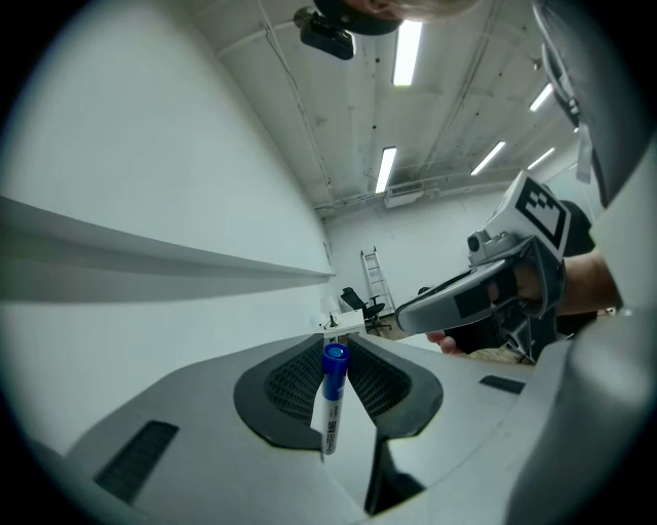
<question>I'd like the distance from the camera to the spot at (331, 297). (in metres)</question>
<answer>1.723 metres</answer>
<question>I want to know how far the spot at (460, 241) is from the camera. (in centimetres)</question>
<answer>362.9 centimetres</answer>
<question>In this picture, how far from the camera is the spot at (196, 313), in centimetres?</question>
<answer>44.7 centimetres</answer>
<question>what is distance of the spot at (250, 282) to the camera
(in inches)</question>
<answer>33.2 inches</answer>
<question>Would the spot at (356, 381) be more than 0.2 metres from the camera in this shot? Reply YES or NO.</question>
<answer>NO</answer>
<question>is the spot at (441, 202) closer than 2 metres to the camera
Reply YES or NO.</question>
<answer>NO</answer>
